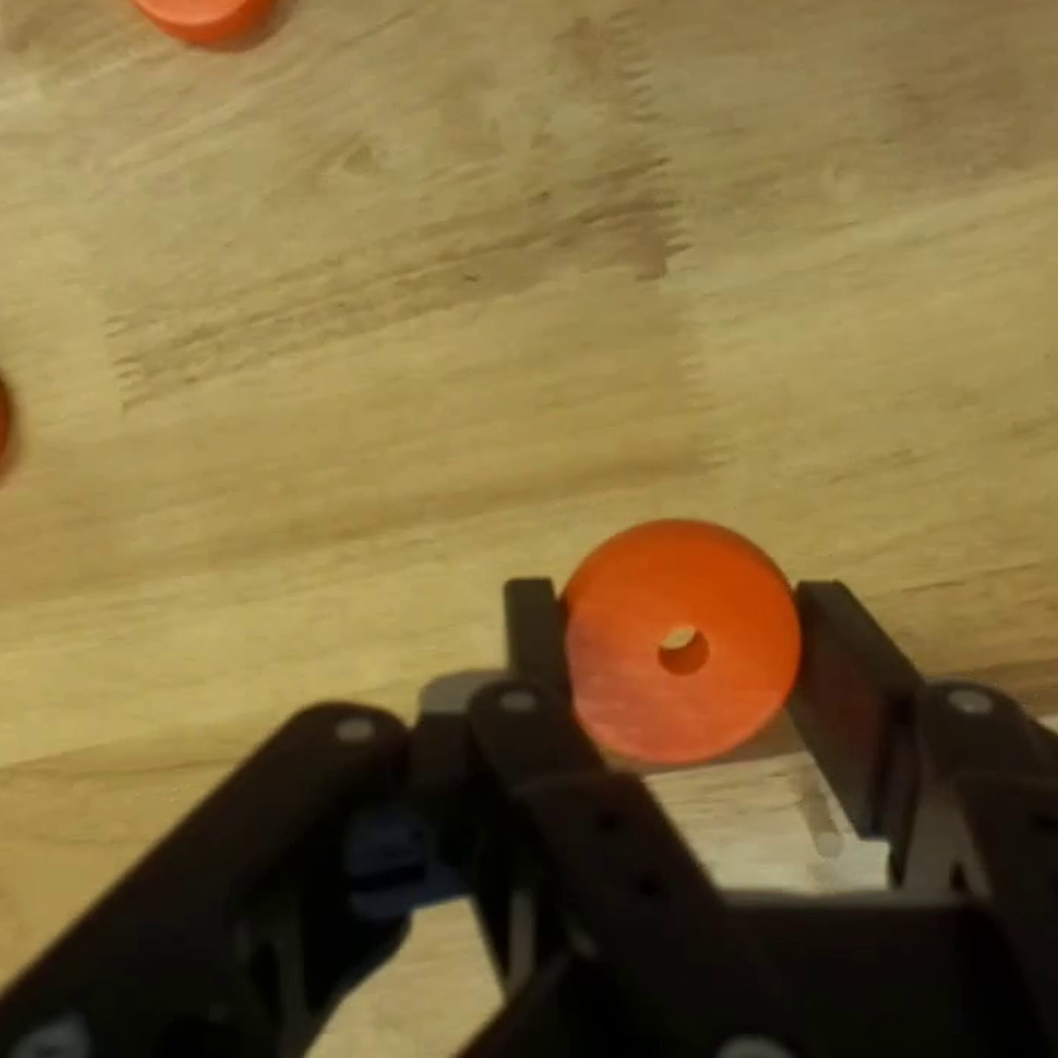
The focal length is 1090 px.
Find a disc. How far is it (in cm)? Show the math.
Pixel: (636, 642)
Edge pixels: (684, 520), (684, 764)
Size in pixels = 764 − 520 = 244 px
Actual size ≈ 3.5 cm
Depth = focal length × actual size / size in pixels = 1090 × 3.5 / 244 = 15.6 cm
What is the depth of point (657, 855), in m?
0.092
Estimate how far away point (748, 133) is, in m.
0.235
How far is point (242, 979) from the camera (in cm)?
8.7
